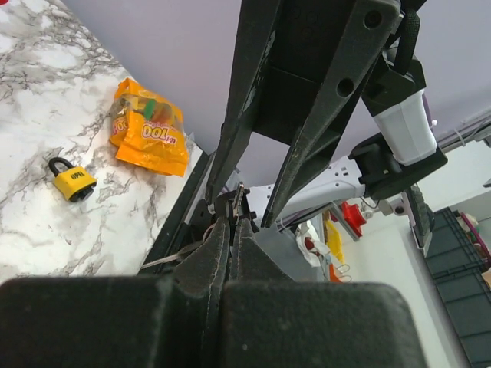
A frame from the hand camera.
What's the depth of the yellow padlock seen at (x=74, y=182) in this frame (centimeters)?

41.9 cm

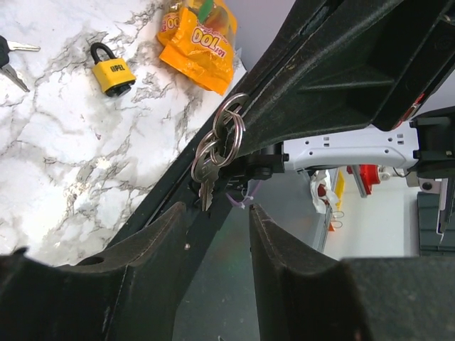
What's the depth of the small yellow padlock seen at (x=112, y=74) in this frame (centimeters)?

36.3 cm

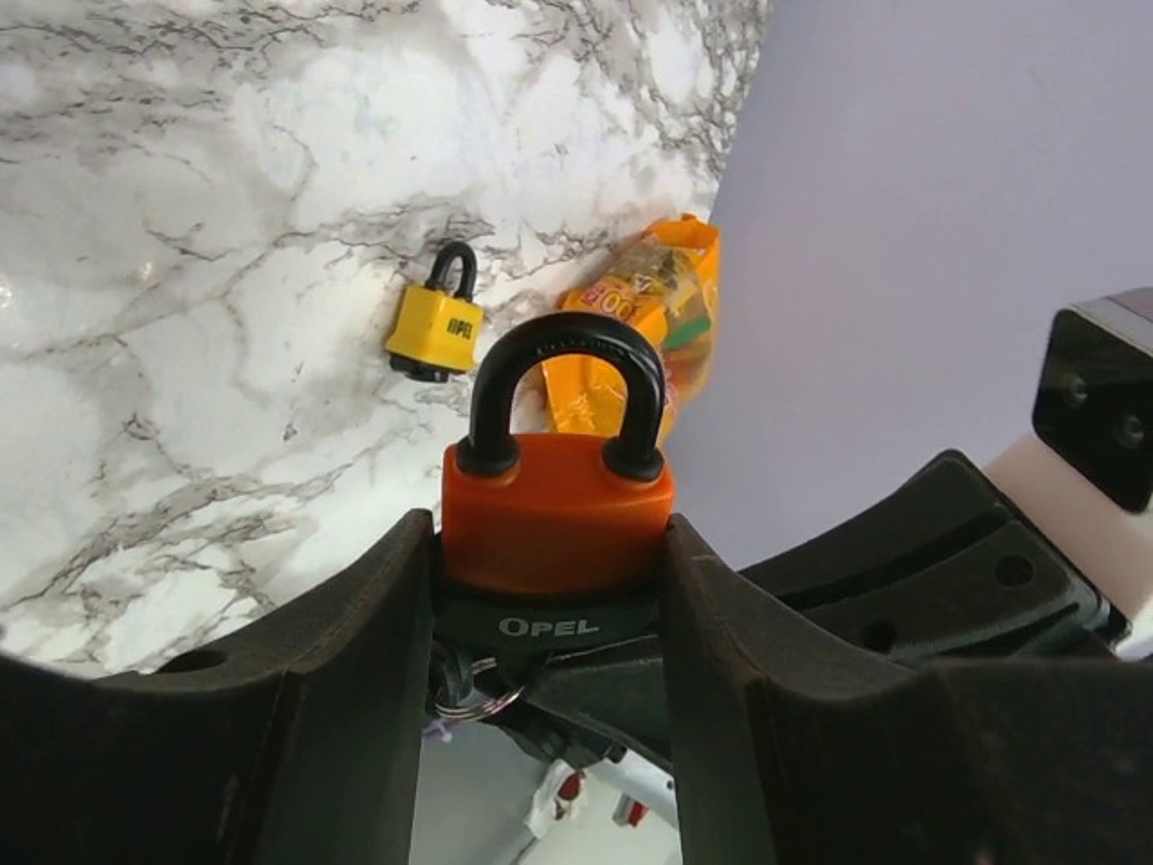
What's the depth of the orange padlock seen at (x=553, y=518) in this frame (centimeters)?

12.3 cm

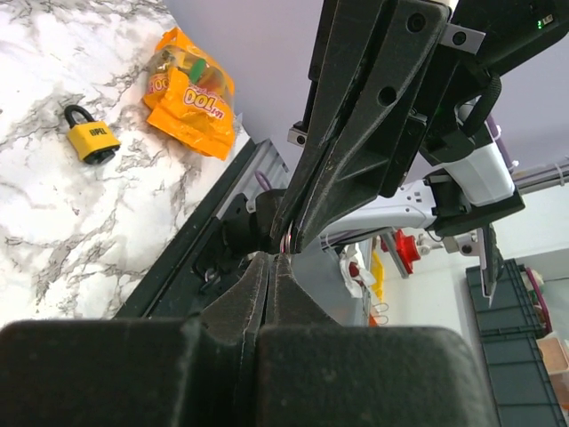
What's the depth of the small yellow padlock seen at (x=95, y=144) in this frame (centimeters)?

38.7 cm

